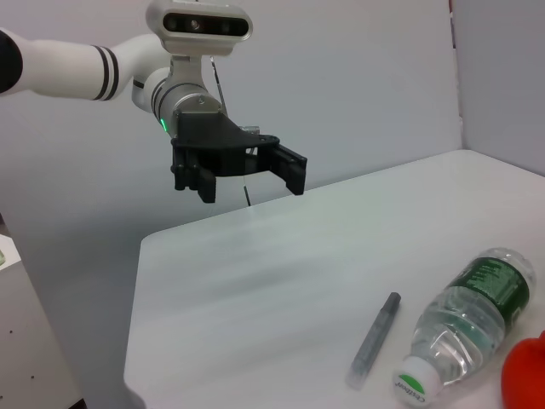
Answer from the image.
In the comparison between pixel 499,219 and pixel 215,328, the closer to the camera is pixel 215,328.
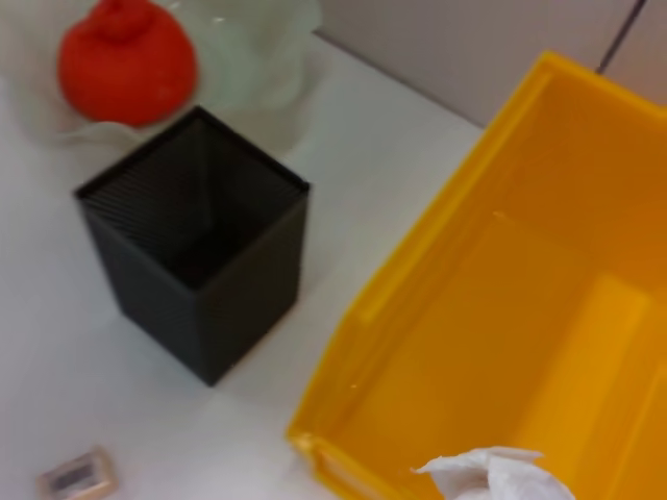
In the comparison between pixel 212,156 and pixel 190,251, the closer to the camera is pixel 212,156.
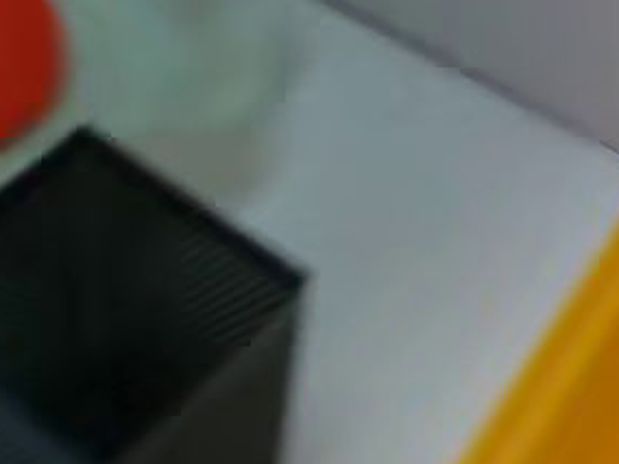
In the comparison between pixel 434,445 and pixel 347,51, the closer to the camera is pixel 434,445.
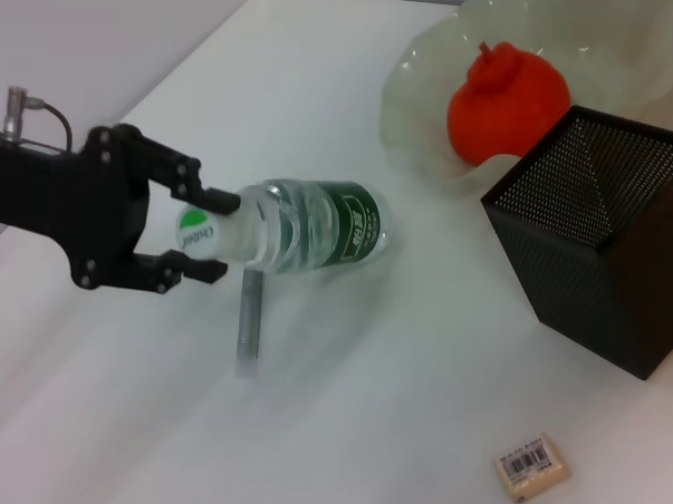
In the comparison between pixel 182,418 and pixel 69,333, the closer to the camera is pixel 182,418.
